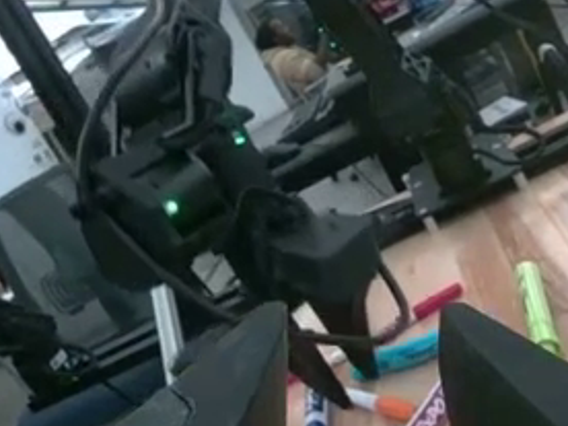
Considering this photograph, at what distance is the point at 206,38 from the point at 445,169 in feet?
1.27

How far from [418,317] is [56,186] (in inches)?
80.93

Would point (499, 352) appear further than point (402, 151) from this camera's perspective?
No

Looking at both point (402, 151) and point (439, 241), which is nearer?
point (439, 241)

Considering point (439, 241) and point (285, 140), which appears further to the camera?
point (285, 140)

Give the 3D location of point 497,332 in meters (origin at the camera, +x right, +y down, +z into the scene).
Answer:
(0.029, 0.016, 0.091)

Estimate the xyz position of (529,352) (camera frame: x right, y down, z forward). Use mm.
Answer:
(31, 18, 84)

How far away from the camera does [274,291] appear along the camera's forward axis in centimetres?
43.3

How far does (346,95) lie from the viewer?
121.7 centimetres

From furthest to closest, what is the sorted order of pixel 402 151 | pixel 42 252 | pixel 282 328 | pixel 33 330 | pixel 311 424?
pixel 42 252 > pixel 33 330 > pixel 402 151 > pixel 311 424 > pixel 282 328

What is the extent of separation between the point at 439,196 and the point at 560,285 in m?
0.26

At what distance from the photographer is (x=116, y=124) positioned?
0.42 meters

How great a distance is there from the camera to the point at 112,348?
89.7 cm

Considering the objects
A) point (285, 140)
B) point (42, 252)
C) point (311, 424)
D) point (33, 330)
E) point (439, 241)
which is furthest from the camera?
point (42, 252)

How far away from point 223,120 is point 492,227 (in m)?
0.34

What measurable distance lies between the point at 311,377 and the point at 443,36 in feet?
2.66

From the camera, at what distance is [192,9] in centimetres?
43.4

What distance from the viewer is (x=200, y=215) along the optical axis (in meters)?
0.40

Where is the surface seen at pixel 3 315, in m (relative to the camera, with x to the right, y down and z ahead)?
(-0.357, 0.131, 0.861)

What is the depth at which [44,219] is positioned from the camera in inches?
94.80

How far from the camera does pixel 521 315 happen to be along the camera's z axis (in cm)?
48.5

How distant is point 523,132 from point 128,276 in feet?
1.84

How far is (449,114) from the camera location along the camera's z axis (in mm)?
717
